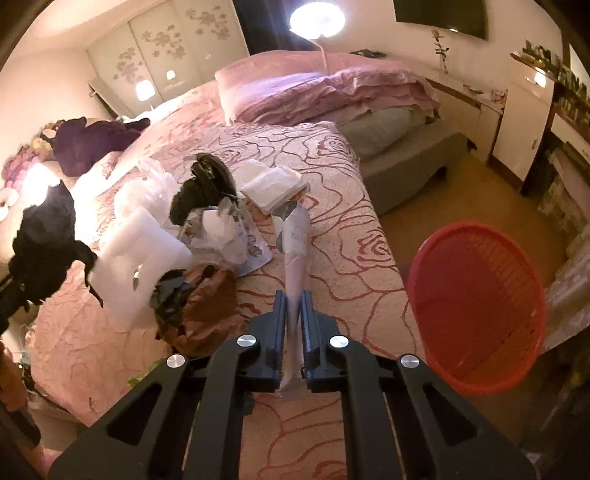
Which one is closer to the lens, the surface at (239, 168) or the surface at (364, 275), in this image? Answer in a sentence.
Looking at the surface at (239, 168) and the surface at (364, 275), what sits nearer the lens is the surface at (364, 275).

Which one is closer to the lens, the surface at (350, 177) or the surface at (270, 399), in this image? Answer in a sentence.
Looking at the surface at (350, 177) and the surface at (270, 399), what sits nearer the lens is the surface at (270, 399).

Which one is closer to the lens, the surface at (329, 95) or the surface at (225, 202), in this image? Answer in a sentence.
Looking at the surface at (329, 95) and the surface at (225, 202), what sits nearer the lens is the surface at (225, 202).

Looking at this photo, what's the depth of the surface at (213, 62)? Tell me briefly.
The depth of the surface at (213, 62) is 2447 mm.

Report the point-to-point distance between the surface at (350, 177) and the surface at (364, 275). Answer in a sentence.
A string stretched from the surface at (350, 177) to the surface at (364, 275) would measure 120 mm.

